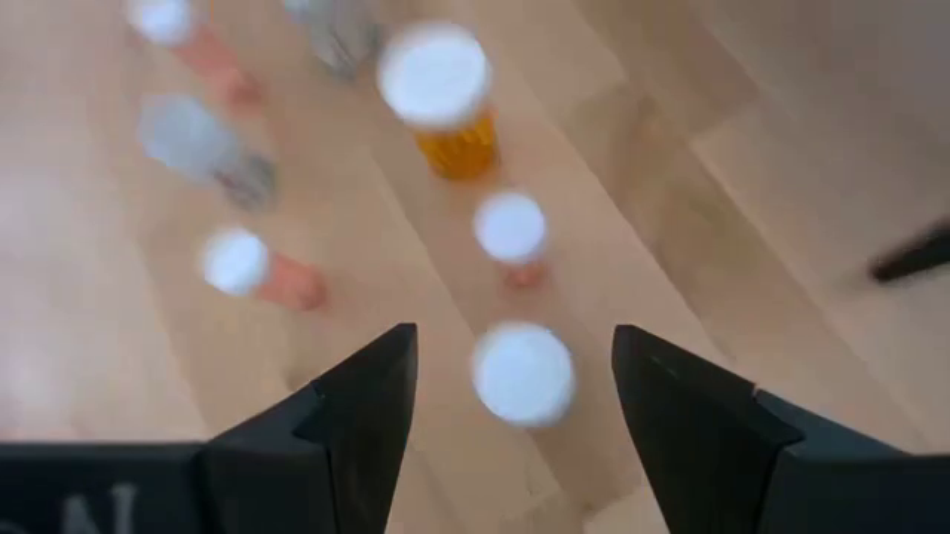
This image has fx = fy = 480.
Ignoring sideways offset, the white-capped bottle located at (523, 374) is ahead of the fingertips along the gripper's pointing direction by 43 millimeters.
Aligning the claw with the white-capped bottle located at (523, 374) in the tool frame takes 7 millimeters to the right and 35 millimeters down.
